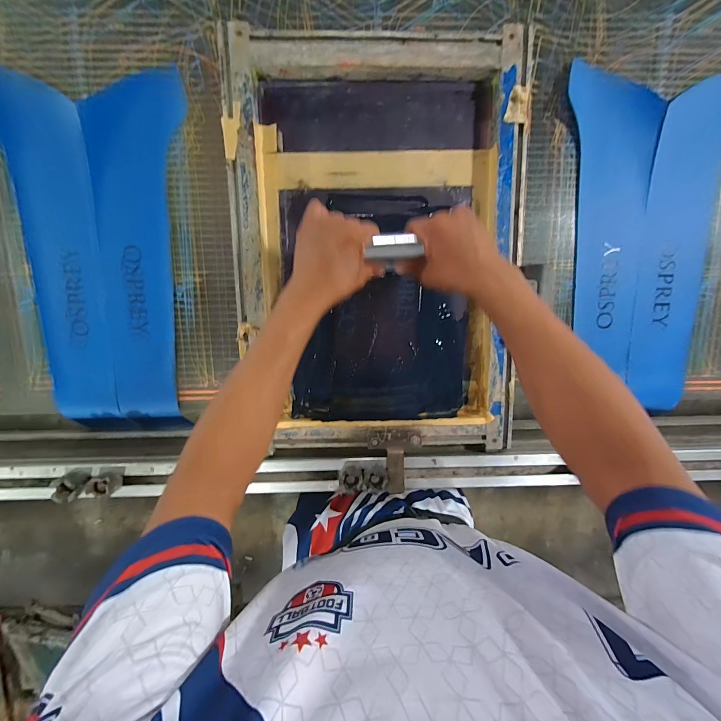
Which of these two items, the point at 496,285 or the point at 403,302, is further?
the point at 403,302

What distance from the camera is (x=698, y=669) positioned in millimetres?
166

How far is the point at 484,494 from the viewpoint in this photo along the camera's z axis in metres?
1.262

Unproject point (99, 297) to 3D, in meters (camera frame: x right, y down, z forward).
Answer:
(-0.365, -0.088, 0.452)

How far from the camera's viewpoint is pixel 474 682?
0.558ft

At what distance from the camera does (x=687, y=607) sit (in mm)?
181

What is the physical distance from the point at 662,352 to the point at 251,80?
68.1cm

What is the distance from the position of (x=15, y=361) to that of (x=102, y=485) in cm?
22.2

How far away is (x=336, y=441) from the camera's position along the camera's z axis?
0.478 m

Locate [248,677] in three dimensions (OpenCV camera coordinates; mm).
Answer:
(-63, 177, 180)

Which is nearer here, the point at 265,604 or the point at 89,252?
the point at 265,604

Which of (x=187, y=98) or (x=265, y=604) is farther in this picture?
(x=187, y=98)

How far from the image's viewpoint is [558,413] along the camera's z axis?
0.954 feet

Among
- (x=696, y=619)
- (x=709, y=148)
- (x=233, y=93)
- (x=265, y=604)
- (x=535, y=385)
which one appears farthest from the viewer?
(x=709, y=148)

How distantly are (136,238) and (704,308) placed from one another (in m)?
0.826

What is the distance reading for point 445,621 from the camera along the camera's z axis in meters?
0.207

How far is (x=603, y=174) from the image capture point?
0.450 metres

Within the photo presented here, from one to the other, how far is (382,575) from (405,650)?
0.209 ft

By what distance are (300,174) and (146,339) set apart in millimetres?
320

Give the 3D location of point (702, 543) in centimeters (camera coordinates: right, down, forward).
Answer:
(20.7, 11.1, 19.6)

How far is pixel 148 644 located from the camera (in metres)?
0.177

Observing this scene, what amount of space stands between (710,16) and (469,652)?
780 millimetres

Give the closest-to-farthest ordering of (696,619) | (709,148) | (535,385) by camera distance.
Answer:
(696,619), (535,385), (709,148)
